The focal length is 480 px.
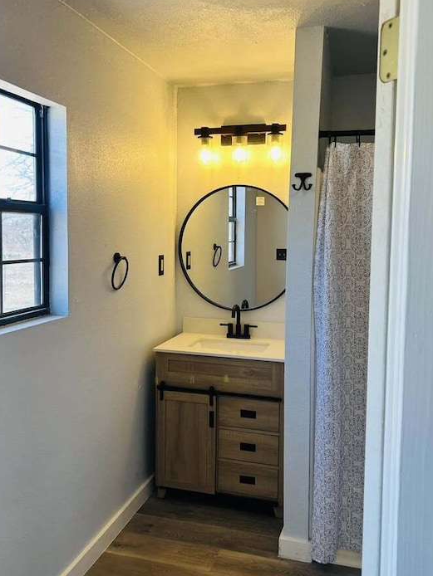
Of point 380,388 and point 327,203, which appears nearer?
point 380,388

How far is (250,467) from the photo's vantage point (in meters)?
2.75

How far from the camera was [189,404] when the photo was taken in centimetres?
282

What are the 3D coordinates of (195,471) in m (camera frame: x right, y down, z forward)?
(-0.12, 1.07, 2.85)

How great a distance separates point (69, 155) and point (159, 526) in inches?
77.9

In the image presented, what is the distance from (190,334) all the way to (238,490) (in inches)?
39.7

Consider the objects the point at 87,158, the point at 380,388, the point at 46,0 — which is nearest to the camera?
the point at 380,388

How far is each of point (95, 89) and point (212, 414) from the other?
1.82 metres

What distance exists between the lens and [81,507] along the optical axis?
2246 mm

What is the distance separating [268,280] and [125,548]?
5.57ft

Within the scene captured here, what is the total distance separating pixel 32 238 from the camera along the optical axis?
1.98 m

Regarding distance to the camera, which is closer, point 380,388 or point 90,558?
point 380,388

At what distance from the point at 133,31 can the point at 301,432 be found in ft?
6.80

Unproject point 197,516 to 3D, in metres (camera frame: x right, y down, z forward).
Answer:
(-0.11, 1.28, 2.76)

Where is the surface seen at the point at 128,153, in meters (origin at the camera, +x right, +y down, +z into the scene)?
(-0.47, -0.71, 2.53)

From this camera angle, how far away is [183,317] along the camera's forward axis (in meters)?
3.34

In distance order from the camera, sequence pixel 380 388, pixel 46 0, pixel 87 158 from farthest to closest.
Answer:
pixel 87 158
pixel 46 0
pixel 380 388

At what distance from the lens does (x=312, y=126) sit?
88.1 inches

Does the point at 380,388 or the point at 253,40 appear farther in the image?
the point at 253,40

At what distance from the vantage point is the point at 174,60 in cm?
261

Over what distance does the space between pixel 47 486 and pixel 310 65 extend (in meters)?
2.18

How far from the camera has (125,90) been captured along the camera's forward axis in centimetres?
245

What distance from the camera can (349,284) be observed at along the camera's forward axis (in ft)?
7.39
